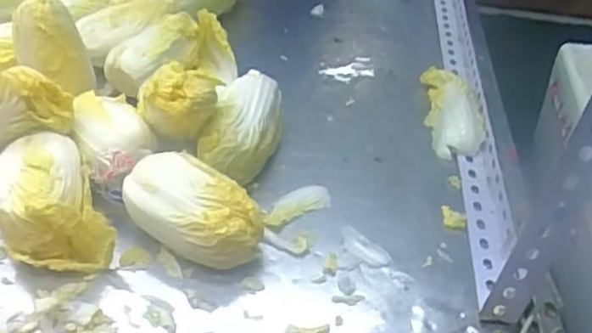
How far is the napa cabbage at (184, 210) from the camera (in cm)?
57.7
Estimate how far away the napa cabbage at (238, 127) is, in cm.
67.0
